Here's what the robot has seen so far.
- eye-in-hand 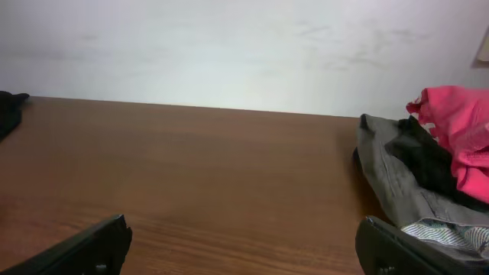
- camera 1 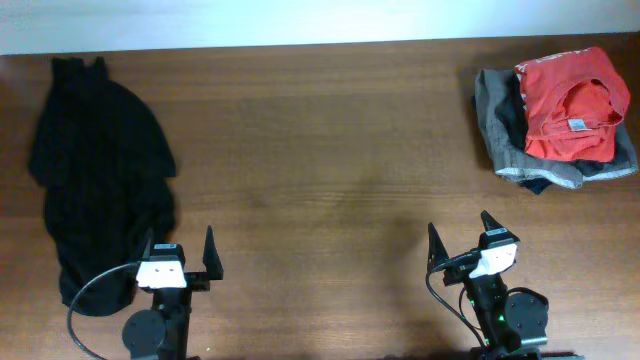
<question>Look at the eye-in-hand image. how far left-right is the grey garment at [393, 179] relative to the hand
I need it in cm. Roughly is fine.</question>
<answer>19 cm right</answer>
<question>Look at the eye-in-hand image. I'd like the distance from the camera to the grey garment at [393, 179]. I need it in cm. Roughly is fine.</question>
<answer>Roughly 30 cm</answer>
